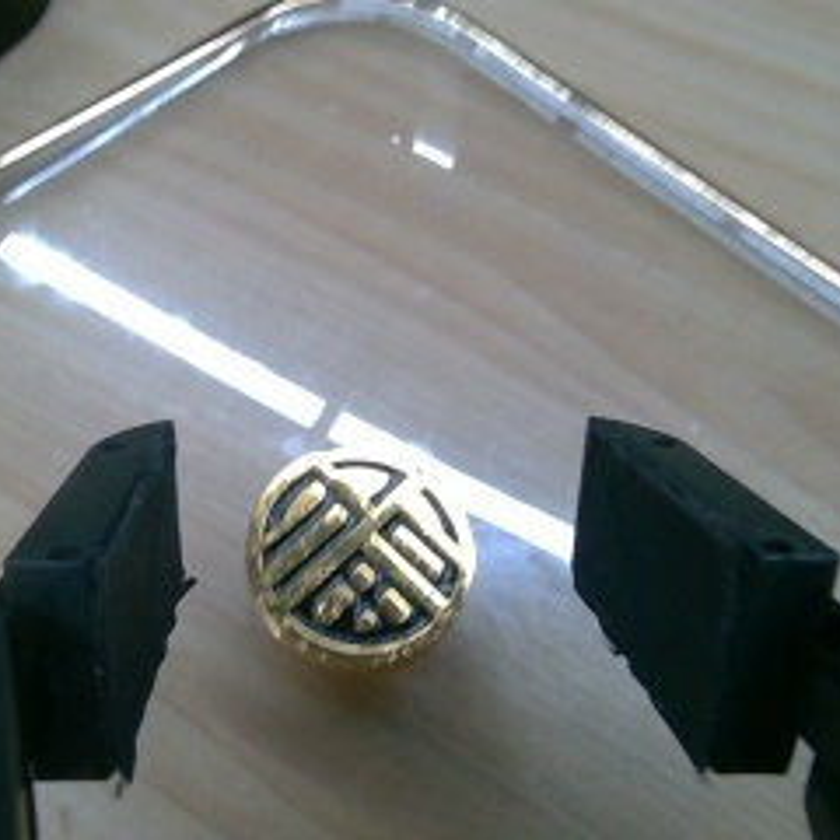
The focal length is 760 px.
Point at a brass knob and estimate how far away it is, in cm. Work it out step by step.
Position in the image: (358, 533)
Opposite edges: (250, 560), (474, 560)
Size in the image = 474 − 250 = 224 px
Physical size ≈ 3.7 cm
Depth = focal length × physical size / size in the image = 760 × 3.7 / 224 = 12.6 cm
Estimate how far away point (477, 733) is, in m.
0.13
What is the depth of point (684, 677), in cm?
7.8
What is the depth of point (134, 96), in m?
0.19
